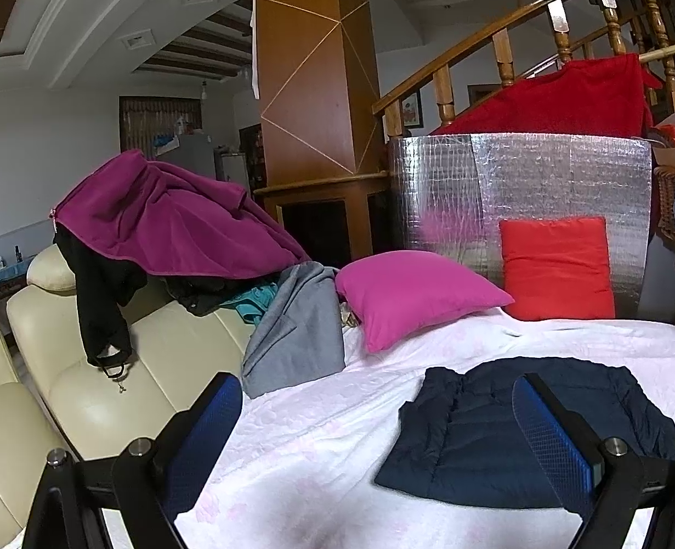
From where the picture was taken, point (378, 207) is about 1215mm away.
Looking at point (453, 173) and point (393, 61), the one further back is point (393, 61).
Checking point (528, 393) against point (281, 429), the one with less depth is point (528, 393).
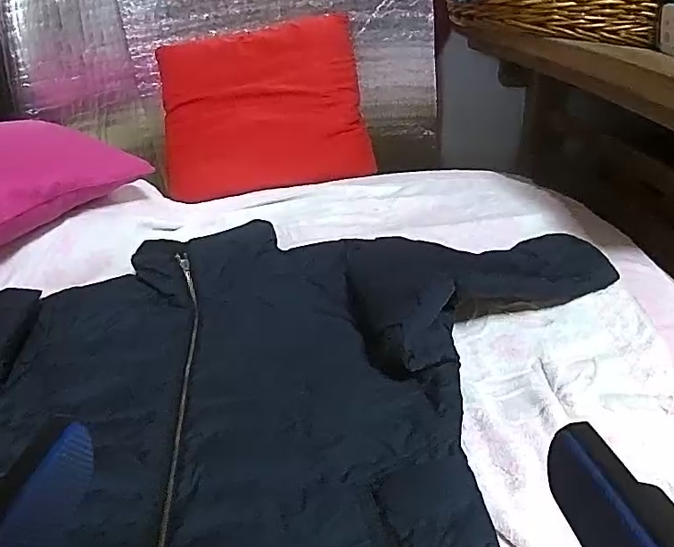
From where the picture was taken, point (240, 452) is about 409mm away.
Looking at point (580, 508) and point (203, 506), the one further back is point (203, 506).
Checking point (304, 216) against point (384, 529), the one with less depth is point (384, 529).
